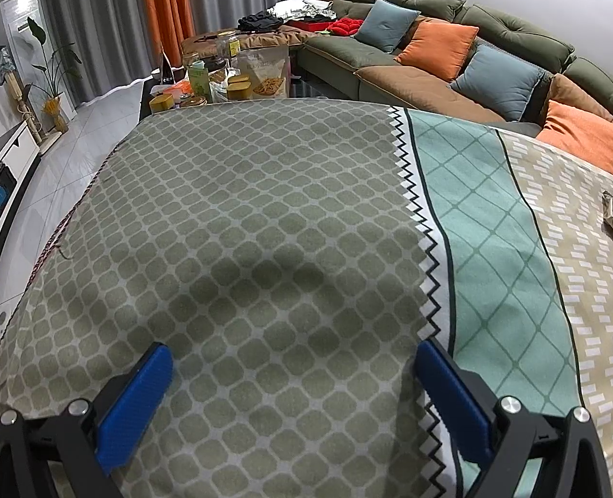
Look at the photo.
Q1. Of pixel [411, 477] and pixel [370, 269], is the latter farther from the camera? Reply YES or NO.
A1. YES

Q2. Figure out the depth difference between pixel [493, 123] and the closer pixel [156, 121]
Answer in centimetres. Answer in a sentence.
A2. Along the viewing axis, pixel [493, 123] lies beyond pixel [156, 121] by 75.1 centimetres.

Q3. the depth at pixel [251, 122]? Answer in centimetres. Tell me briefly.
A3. The distance from the camera to pixel [251, 122] is 19.9 centimetres.

